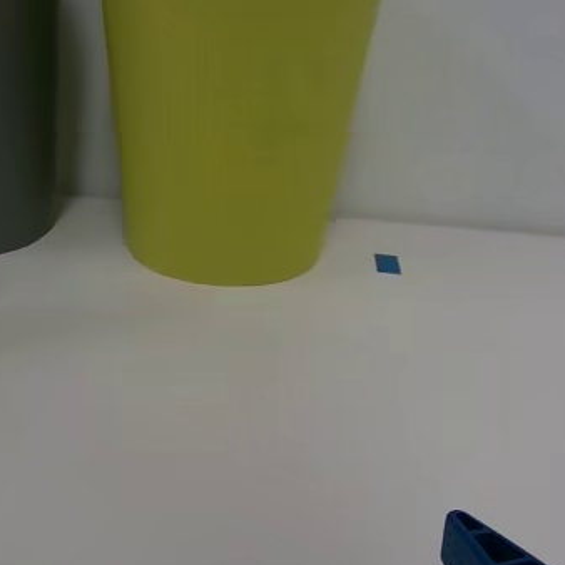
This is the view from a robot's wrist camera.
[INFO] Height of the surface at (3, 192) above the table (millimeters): 50
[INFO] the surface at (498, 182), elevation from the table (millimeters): 43
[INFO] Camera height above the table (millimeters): 214
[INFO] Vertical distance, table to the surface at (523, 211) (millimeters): 18
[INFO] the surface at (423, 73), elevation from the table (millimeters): 132
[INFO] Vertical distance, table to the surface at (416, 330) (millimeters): 0
